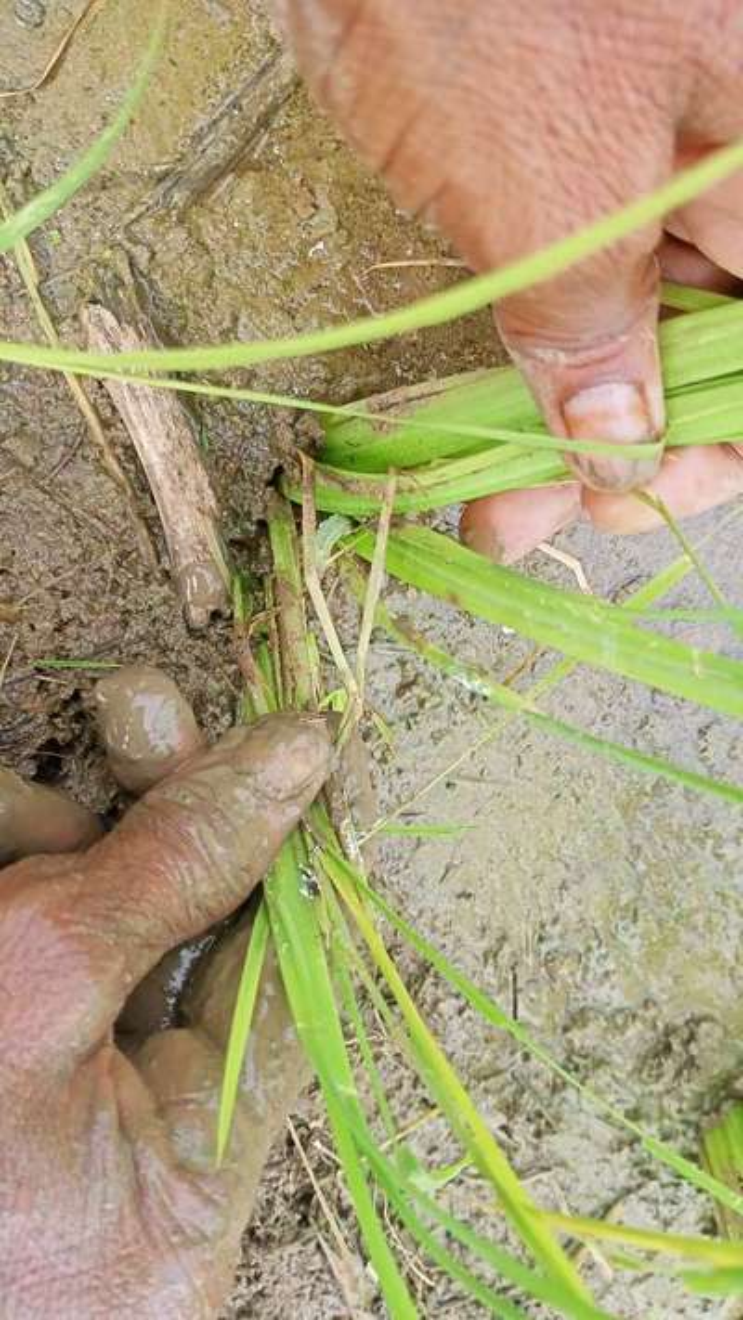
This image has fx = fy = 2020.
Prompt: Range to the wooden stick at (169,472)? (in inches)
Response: 19.4 inches.

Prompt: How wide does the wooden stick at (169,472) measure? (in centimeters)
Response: 1.4 centimeters.

